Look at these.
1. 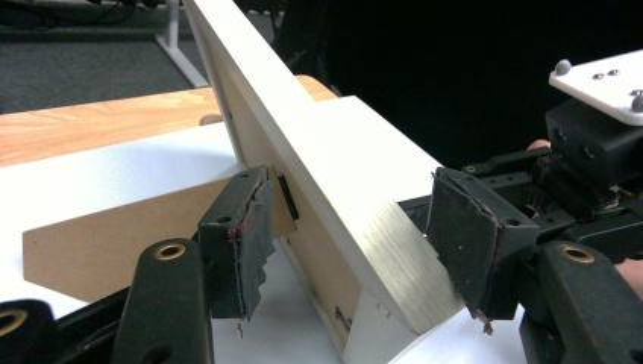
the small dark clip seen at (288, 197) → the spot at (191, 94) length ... 34cm
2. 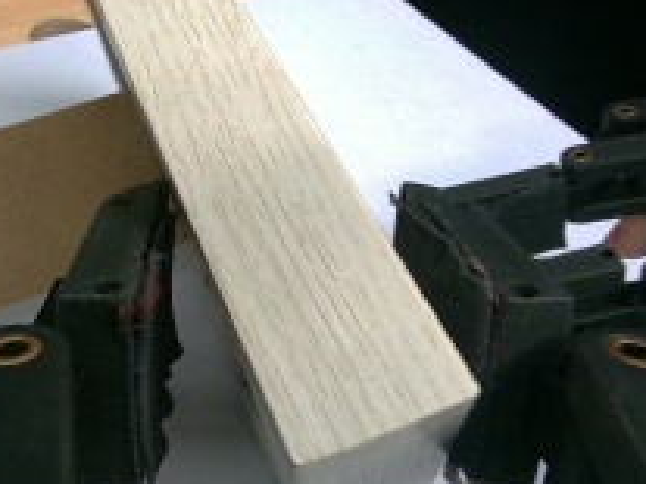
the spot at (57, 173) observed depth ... 22cm
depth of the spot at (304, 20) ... 47cm
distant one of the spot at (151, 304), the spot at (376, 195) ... the spot at (376, 195)
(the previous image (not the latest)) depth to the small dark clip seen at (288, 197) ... 19cm
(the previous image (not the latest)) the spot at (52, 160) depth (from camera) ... 30cm
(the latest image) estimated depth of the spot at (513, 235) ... 19cm
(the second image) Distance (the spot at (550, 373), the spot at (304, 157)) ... 4cm
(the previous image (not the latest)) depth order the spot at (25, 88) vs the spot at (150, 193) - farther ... the spot at (25, 88)
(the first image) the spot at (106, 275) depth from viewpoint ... 21cm
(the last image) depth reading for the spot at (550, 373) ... 8cm
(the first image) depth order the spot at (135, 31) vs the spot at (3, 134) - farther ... the spot at (135, 31)
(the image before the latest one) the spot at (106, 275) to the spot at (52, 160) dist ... 16cm
